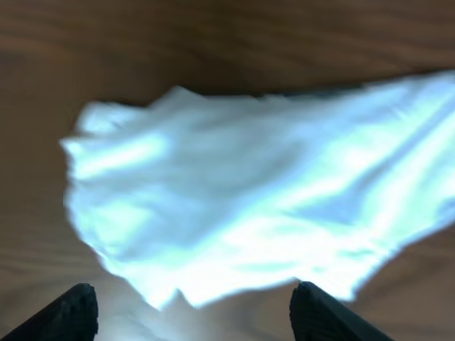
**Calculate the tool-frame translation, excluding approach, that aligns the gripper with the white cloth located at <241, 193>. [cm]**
3.7 cm to the right / 5.2 cm down.

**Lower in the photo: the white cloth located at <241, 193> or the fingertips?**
The fingertips.

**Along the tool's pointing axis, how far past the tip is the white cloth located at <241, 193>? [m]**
0.165 m.

